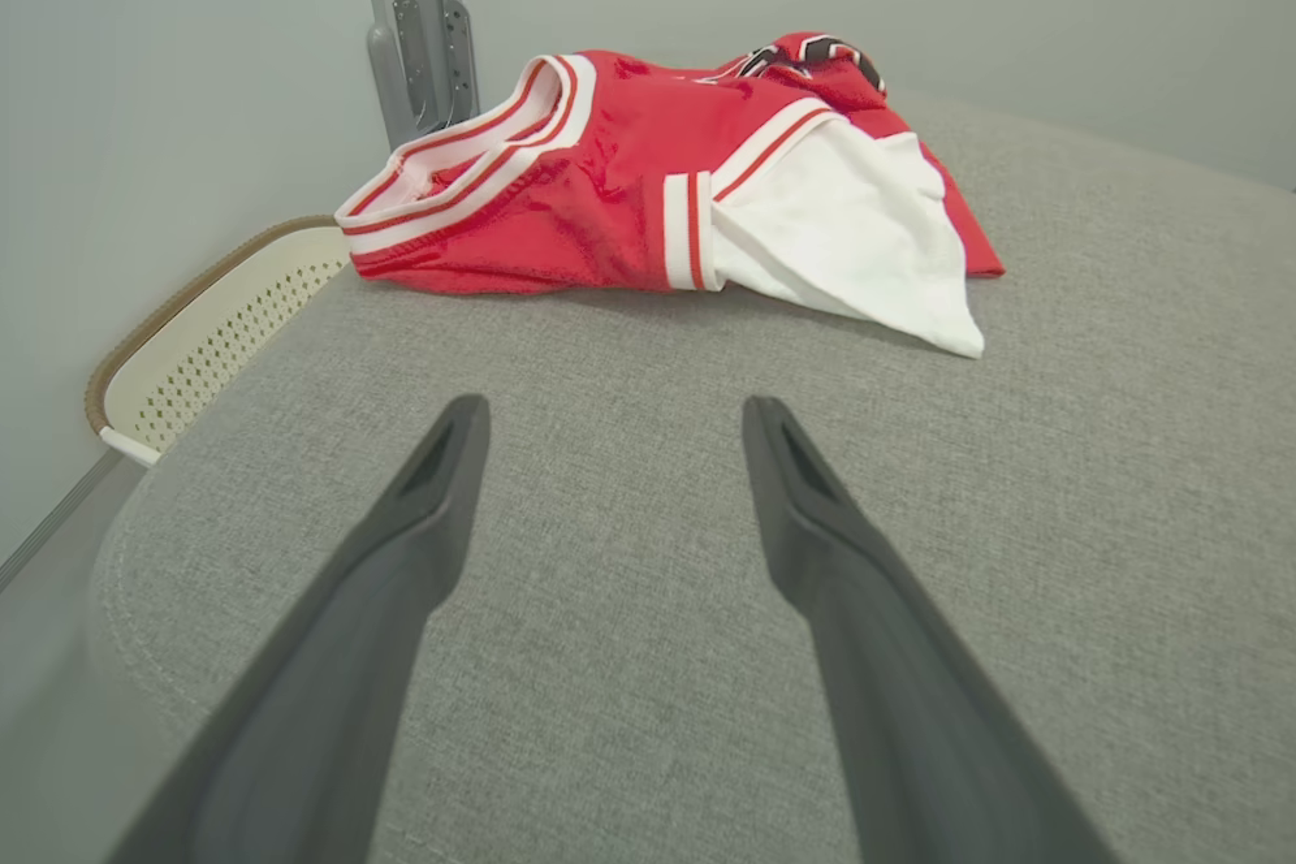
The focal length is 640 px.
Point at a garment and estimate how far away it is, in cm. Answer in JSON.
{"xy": [653, 178], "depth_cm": 23.8}
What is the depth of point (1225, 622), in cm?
18.2
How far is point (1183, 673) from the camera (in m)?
0.17
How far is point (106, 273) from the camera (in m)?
0.49
